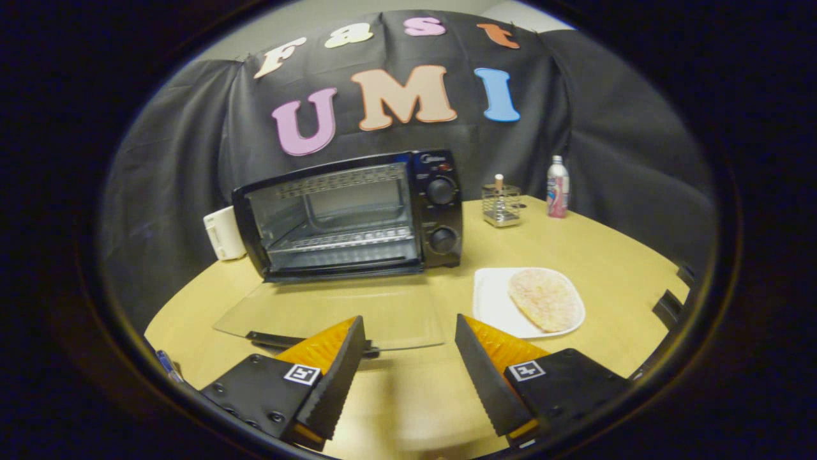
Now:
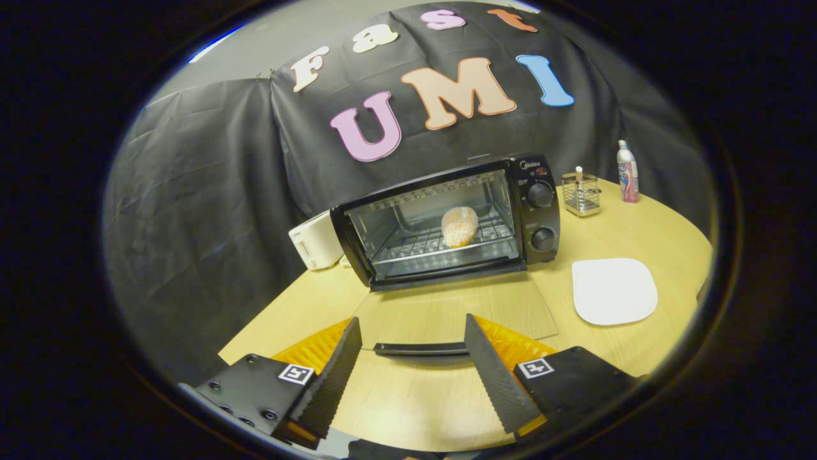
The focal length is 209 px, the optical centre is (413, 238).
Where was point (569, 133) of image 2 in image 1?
[504, 149]
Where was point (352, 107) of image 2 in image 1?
[297, 99]
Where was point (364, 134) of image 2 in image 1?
[299, 127]
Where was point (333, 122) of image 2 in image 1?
[275, 113]
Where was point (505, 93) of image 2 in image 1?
[449, 103]
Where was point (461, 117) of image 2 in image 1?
[396, 121]
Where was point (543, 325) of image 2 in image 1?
[433, 332]
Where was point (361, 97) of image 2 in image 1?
[309, 91]
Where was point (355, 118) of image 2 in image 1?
[296, 111]
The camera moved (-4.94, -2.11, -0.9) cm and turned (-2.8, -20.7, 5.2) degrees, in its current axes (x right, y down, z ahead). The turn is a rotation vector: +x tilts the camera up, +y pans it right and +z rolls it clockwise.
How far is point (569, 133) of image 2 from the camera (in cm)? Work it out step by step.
Same point in image 1: (504, 149)
Lens distortion: too large to triangulate
Depth ≈ 52.9 cm
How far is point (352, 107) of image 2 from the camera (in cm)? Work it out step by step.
Same point in image 1: (297, 99)
Lens distortion: too large to triangulate
Depth ≈ 69.8 cm
